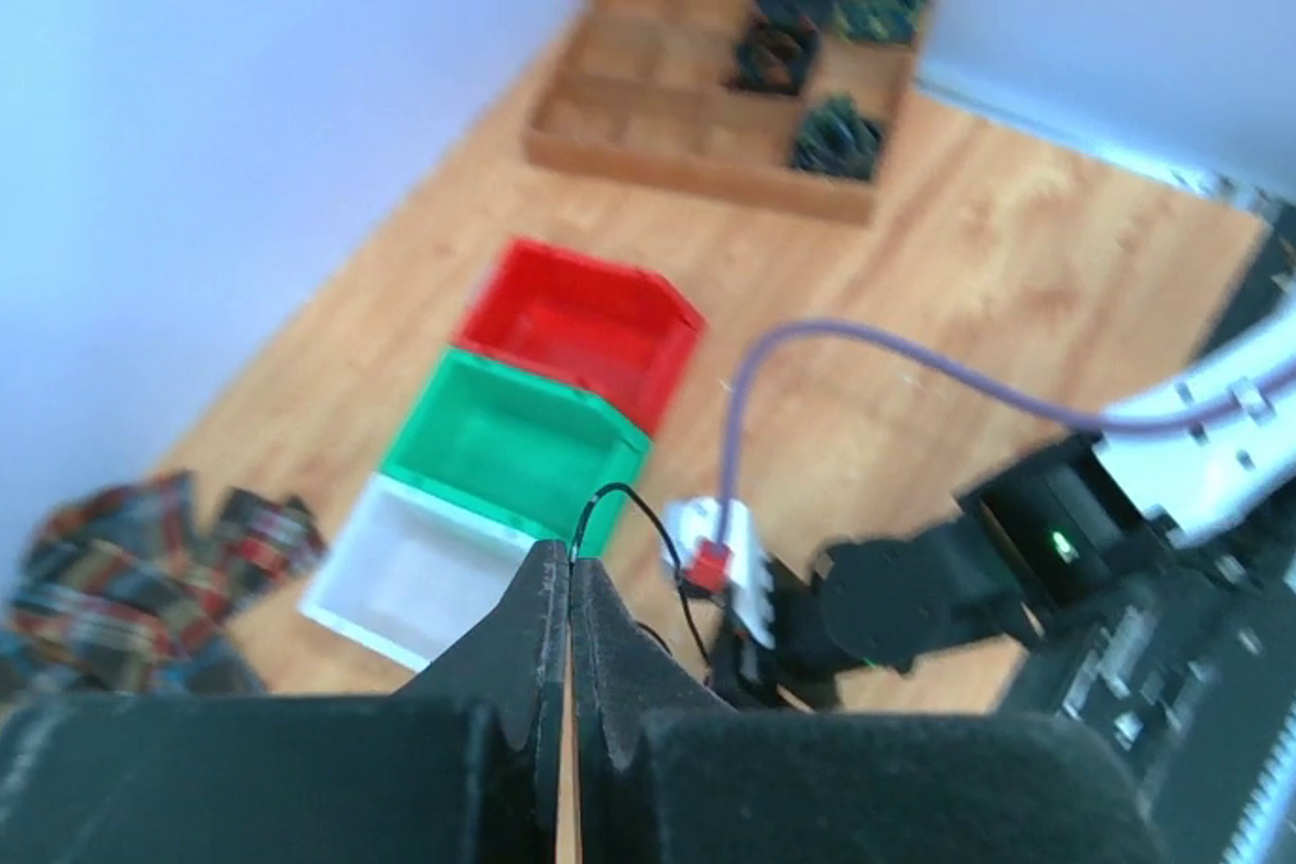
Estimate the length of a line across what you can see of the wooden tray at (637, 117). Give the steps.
Physical size: about 34.4 cm
Edge pixels: (557, 67), (895, 130)
Size in pixels = sqrt((895 - 557)^2 + (130 - 67)^2) = 344 px
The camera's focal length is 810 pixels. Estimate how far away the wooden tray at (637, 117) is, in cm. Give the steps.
Distance = focal length * physical size / size in pixels = 810 * 34.4 / 344 = 81.0 cm
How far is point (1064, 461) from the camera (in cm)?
36.7
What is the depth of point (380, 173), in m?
0.811
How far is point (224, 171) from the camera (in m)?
0.671
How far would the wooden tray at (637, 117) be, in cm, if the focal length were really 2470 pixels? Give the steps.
Distance = focal length * physical size / size in pixels = 2470 * 34.4 / 344 = 247.0 cm
